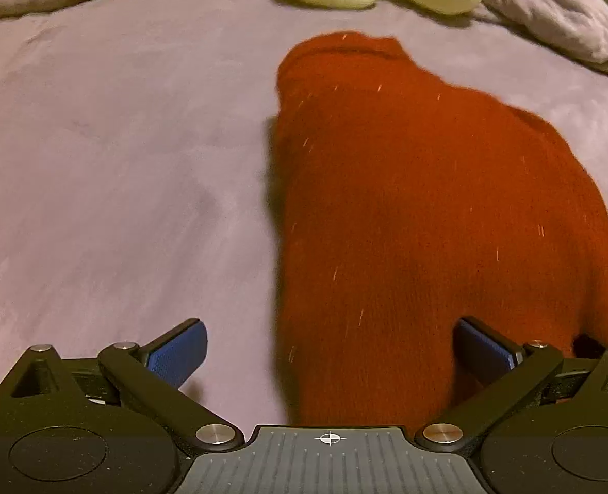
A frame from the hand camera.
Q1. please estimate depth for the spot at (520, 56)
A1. Roughly 50.2 cm.

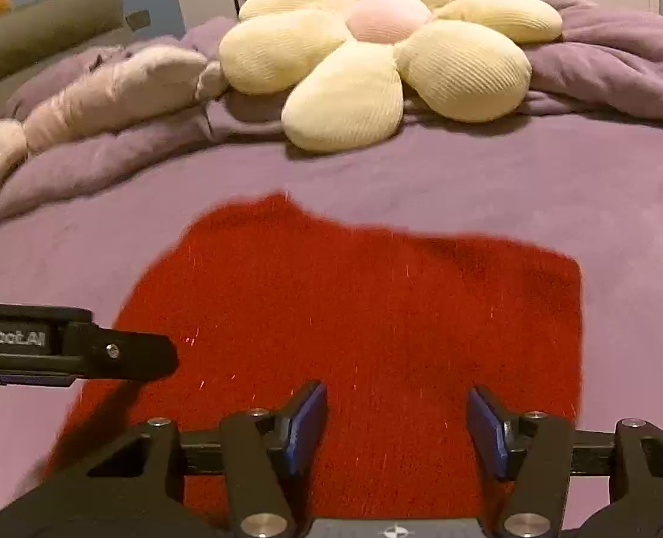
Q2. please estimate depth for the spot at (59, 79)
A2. Roughly 87.1 cm.

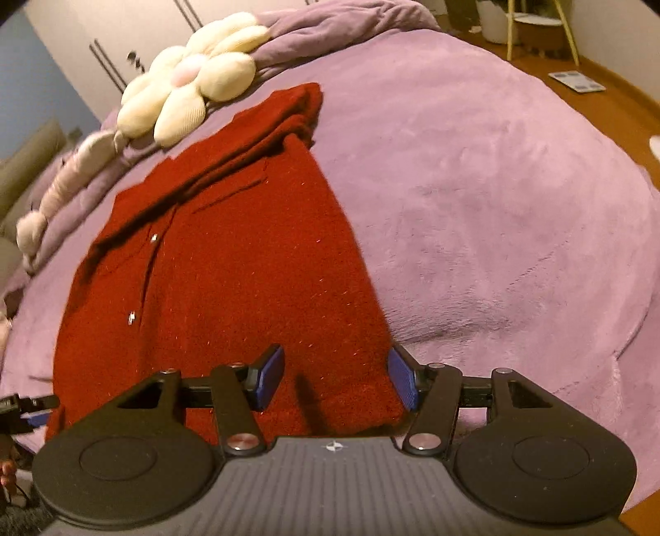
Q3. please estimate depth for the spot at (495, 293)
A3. Roughly 15.2 cm.

